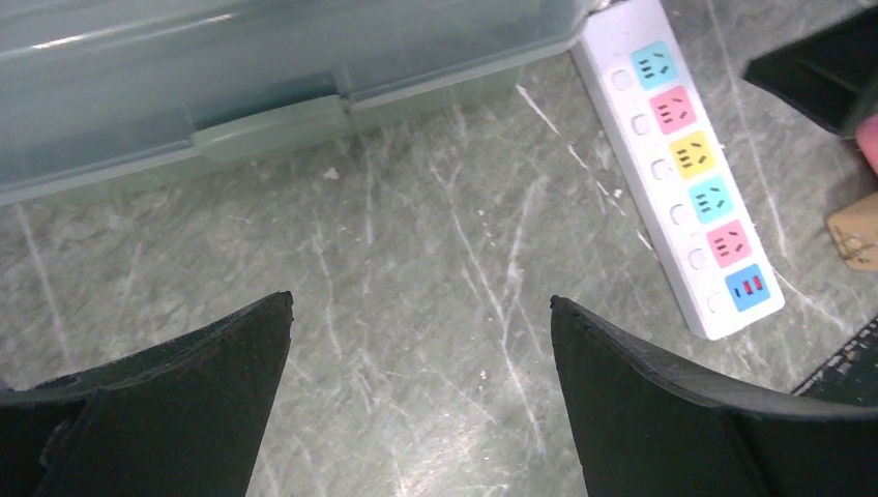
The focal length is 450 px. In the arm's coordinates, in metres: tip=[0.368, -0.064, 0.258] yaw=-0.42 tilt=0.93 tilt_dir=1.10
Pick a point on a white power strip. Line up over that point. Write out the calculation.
White power strip: at (638, 82)
Where the gripper would land: (412, 282)
Offset right in the picture ≈ 0.190 m
Offset up in the picture ≈ 0.173 m
Picture right, in the arm's axes = (cos(yaw), sin(yaw)) = (cos(-0.42), sin(-0.42)) = (0.913, -0.408)
Picture up, in the arm's axes = (-sin(yaw), cos(yaw)) = (0.408, 0.913)
Move = offset right × picture right + offset up × picture up = 0.190 × (0.913, -0.408) + 0.173 × (0.408, 0.913) = (0.244, 0.080) m
Target = tip + move = (0.368, -0.064) + (0.244, 0.080) = (0.612, 0.016) m
Distance to move = √(0.244² + 0.080²) = 0.257 m
Lined up to begin with (within 0.02 m)? 0.257 ≥ 0.02, so no
